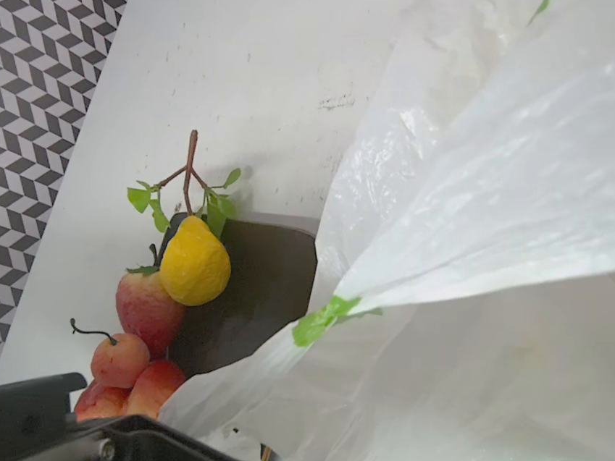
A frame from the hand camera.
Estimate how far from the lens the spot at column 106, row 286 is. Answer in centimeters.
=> Close to 50.3 cm.
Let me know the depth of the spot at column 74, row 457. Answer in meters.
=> Maybe 0.136 m.
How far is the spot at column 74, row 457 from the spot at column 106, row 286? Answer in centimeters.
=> They're about 39.3 cm apart.
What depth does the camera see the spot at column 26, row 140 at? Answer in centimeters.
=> About 71.3 cm.
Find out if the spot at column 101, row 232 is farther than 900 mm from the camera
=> Nope
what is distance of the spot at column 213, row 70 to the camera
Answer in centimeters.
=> It's 50.0 cm away.
